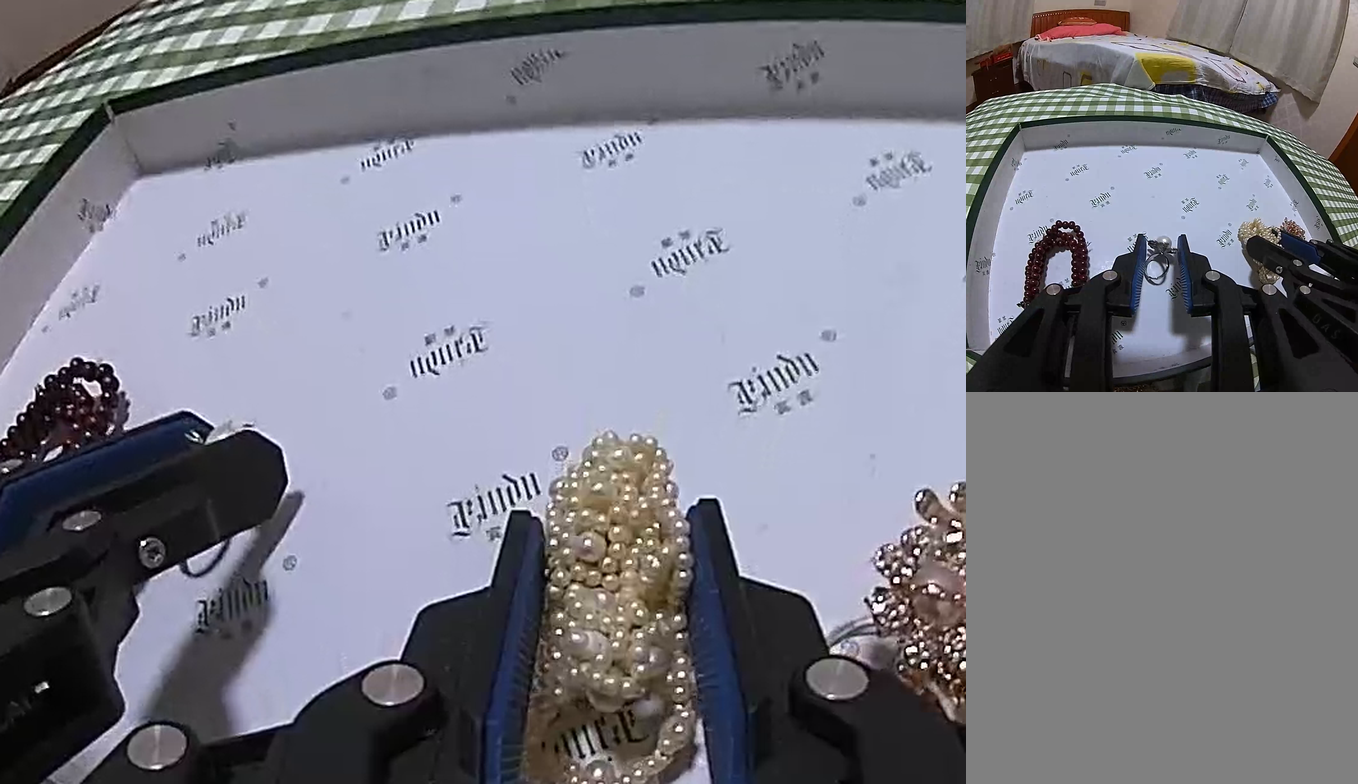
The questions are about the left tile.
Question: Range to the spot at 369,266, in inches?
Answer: 8.1 in

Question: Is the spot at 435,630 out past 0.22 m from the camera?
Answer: no

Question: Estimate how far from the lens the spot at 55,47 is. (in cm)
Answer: 215.9 cm

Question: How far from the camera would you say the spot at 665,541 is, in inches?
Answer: 4.6 in

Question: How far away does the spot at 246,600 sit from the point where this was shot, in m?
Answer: 0.154 m

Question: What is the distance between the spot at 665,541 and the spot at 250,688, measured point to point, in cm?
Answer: 8.5 cm

